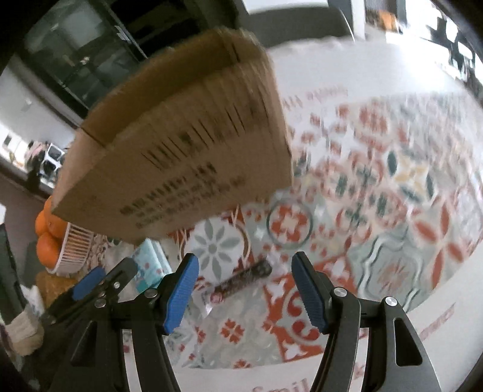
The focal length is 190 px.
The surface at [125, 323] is 14cm above the table.
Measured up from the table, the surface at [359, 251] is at 0cm.
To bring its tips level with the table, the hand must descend 7cm.
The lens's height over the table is 20cm.
